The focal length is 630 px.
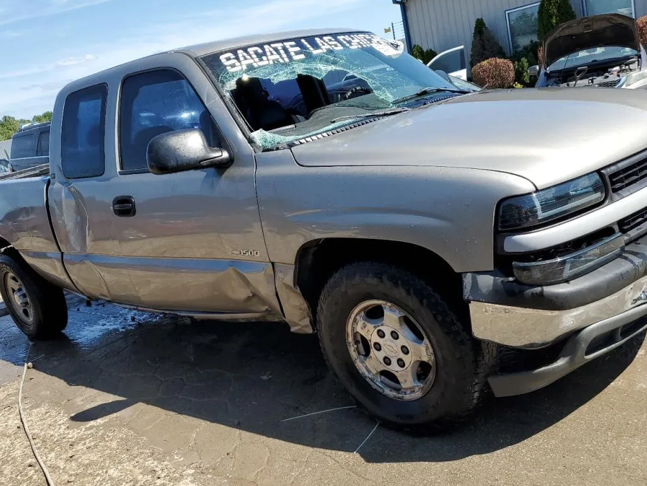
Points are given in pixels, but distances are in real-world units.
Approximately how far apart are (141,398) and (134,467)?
83 centimetres

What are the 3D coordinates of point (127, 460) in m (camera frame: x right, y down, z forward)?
(-1.03, 1.14, 3.36)

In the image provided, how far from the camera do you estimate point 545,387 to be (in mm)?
3218

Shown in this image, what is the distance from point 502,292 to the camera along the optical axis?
2.37 metres

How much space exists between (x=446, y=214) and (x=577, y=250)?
512 millimetres

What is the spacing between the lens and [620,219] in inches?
97.8

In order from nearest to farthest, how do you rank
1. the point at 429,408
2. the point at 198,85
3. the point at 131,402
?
the point at 429,408 < the point at 198,85 < the point at 131,402

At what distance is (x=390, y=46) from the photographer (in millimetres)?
4209

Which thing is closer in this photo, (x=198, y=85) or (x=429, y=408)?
(x=429, y=408)

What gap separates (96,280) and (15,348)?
192 cm

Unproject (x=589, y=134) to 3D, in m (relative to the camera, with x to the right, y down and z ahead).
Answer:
(1.08, -0.44, 2.55)

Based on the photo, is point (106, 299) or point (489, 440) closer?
point (489, 440)

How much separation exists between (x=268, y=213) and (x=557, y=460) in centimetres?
169

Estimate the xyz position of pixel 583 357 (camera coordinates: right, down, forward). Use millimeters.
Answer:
(1040, 457, 2519)

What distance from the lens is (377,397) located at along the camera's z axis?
3.08 meters

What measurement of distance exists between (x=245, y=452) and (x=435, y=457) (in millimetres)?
962

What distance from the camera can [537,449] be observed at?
109 inches

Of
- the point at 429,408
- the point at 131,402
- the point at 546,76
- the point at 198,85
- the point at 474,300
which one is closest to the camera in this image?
the point at 474,300

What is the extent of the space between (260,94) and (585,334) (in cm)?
205

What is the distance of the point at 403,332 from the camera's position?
2829 millimetres

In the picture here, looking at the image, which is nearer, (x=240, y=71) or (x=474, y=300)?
(x=474, y=300)

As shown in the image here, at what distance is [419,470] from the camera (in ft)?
9.10

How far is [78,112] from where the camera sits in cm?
427
